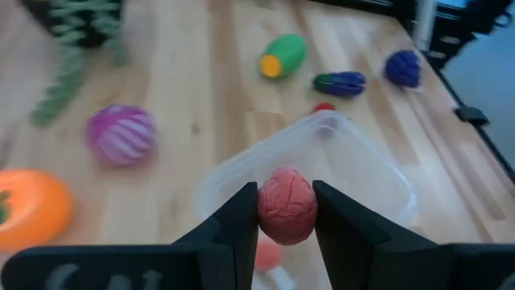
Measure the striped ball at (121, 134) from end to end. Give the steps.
Actual span ≈ 4.9 cm
Opposite edges: (121, 105), (121, 164)
Span in the image = 164 − 105 = 59 px
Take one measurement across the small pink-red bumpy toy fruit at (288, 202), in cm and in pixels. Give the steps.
Actual span ≈ 2.7 cm
Opposite edges: (288, 167), (288, 244)
Span in the image = 244 − 167 = 77 px
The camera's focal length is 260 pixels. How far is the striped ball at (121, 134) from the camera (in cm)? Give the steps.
Depth = focal length × actual span / span in the image = 260 × 4.9 / 59 = 21.6 cm
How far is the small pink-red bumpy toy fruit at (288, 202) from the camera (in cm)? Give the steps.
Depth = focal length × actual span / span in the image = 260 × 2.7 / 77 = 9.1 cm
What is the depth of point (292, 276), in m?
0.216
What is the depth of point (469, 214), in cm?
30.1
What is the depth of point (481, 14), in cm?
60.6
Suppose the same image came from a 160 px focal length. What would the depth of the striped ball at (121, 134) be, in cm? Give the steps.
Depth = focal length × actual span / span in the image = 160 × 4.9 / 59 = 13.3 cm
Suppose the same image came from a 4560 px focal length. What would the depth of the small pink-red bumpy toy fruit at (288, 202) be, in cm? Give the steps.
Depth = focal length × actual span / span in the image = 4560 × 2.7 / 77 = 159.9 cm
